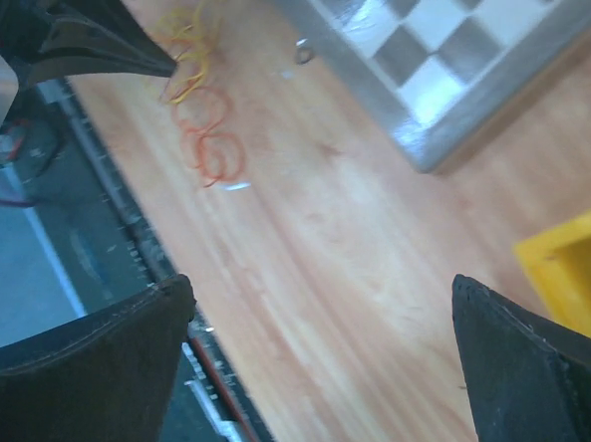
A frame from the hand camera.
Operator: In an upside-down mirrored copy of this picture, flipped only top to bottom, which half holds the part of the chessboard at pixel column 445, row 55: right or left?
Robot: right
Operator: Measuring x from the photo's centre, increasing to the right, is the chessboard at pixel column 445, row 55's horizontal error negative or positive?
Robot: positive
